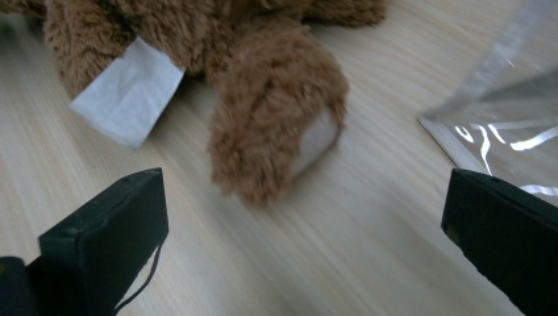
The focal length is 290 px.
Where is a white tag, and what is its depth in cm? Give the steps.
Location: (128, 92)
Opposite edges: (100, 130), (165, 54)
Size in the image = sqrt((165 - 100)**2 + (130 - 54)**2) = 100 px
True size ~ 5.8 cm
Depth = focal length * true size / size in the image = 290 * 5.8 / 100 = 16.8 cm
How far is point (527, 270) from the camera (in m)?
0.07
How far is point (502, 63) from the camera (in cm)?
14.4
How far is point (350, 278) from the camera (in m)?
0.14
